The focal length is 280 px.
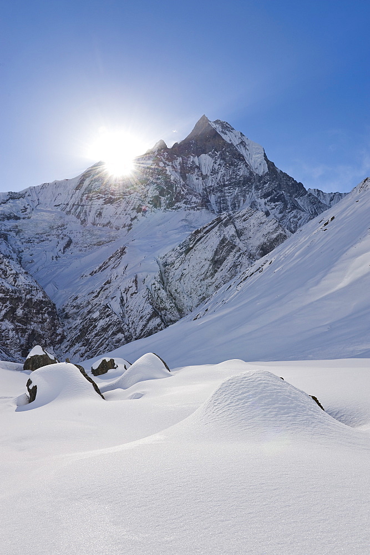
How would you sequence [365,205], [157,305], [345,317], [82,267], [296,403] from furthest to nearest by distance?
[82,267], [157,305], [365,205], [345,317], [296,403]

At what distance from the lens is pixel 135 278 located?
184 feet

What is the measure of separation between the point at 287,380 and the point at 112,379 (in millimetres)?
12561

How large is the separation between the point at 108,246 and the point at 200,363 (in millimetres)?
67543

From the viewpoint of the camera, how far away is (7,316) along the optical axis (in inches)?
2243

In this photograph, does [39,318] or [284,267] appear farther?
[39,318]

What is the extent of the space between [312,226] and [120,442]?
32098 mm

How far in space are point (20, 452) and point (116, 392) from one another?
21.8 feet

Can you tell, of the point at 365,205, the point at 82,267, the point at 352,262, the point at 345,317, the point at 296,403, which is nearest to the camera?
the point at 296,403

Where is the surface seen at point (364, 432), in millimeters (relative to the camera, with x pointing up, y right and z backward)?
(-1892, 2194, -3469)

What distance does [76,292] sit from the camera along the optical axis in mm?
64125

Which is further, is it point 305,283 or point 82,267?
point 82,267

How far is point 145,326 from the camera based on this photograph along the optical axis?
50750 millimetres

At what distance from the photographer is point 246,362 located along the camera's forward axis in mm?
12523

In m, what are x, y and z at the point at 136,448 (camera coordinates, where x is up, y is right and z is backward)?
(-1.79, -0.51, -2.98)

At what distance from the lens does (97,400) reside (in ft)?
25.4

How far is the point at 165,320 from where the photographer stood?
5125 cm

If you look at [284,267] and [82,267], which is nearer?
[284,267]

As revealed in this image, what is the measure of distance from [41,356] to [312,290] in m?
19.7

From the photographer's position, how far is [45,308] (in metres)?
60.1

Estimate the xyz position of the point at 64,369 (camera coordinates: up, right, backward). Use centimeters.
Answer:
(-307, -405, -952)

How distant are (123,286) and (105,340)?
36.4ft

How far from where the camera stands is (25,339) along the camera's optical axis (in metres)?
57.3
